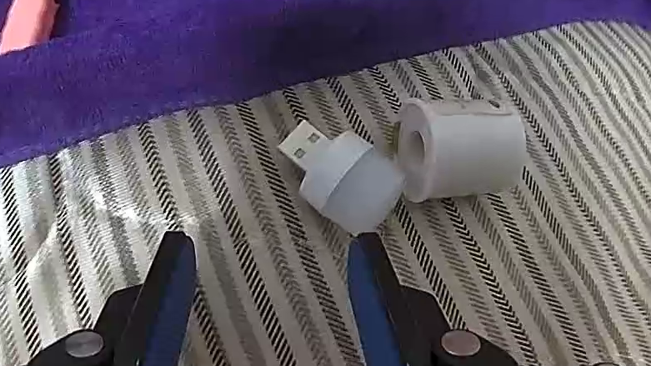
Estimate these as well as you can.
If someone behind the camera can't find the white USB plug, should I say check to the right or left of the white roll?

left

After a horizontal flip of this frame, like a selfie preview, where would the white roll appear: left or right?

left

